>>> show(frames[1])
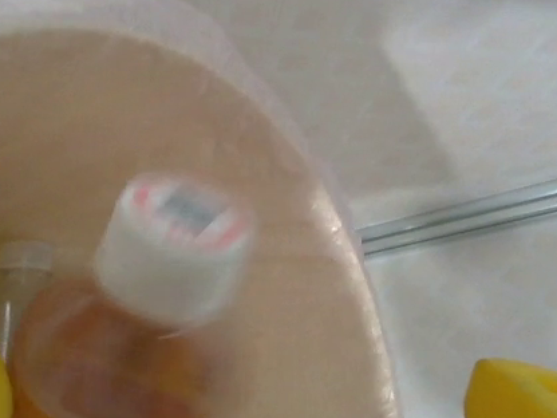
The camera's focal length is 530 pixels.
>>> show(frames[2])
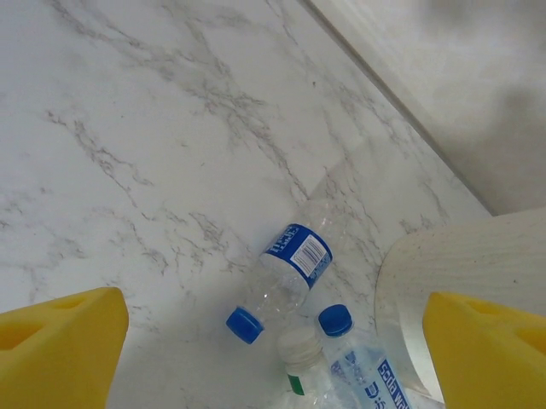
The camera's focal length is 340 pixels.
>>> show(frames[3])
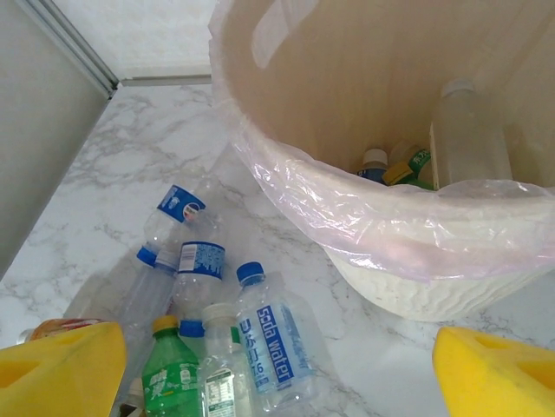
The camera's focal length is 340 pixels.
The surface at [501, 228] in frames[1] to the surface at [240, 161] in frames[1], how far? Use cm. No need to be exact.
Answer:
51 cm
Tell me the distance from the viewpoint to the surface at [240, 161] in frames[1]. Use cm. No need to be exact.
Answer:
24 cm
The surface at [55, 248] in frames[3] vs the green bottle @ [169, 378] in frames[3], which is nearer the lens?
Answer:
the green bottle @ [169, 378] in frames[3]
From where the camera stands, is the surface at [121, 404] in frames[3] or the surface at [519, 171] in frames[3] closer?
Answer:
the surface at [519, 171] in frames[3]
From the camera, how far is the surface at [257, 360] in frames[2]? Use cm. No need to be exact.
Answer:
32 cm
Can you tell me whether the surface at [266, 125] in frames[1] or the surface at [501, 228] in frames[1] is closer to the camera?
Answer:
the surface at [266, 125] in frames[1]
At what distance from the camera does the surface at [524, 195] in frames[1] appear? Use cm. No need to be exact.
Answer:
63 cm
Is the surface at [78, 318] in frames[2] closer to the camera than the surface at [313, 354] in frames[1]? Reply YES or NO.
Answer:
YES
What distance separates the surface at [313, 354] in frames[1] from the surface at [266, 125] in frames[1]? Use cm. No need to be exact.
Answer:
12 cm
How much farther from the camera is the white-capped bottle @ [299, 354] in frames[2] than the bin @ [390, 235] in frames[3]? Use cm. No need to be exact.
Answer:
18 cm
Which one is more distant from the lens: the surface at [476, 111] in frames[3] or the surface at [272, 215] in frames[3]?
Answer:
the surface at [272, 215] in frames[3]
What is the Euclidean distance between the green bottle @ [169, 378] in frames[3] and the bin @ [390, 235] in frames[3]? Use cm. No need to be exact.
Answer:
32 cm
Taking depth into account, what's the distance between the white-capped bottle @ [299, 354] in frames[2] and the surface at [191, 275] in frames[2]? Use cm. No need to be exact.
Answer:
12 cm
